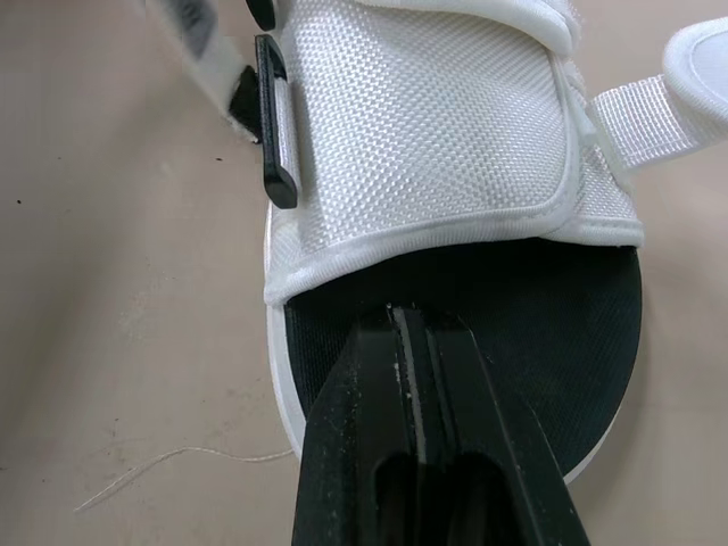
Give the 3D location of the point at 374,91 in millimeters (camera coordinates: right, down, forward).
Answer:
(2, -39, 94)

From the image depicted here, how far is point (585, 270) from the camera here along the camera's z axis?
120 millimetres

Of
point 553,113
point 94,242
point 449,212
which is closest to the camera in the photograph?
point 449,212

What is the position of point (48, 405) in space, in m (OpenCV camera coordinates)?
(-0.080, 0.033, 0.110)

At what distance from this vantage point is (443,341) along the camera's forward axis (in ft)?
0.241

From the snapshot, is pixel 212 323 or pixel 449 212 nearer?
pixel 449 212

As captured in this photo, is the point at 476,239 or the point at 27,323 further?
the point at 27,323

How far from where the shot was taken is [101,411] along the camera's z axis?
111mm

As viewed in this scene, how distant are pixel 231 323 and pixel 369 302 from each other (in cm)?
4.8

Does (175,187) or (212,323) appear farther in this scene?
(175,187)

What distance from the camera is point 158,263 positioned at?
0.134m

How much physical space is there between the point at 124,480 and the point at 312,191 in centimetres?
8.1

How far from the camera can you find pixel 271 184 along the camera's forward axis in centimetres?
8.4

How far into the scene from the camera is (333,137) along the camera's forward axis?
94mm

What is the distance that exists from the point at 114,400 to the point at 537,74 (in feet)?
0.447

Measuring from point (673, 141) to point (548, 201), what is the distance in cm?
4.5

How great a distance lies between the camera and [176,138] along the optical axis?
0.528ft

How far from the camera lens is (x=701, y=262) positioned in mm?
161

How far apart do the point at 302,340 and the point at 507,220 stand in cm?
5.1

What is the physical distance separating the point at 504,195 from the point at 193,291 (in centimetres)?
9.1

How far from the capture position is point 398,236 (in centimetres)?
8.6

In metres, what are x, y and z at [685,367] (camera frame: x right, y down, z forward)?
(0.101, 0.029, 0.137)

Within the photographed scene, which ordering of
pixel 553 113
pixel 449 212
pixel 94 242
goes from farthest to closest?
pixel 94 242
pixel 553 113
pixel 449 212
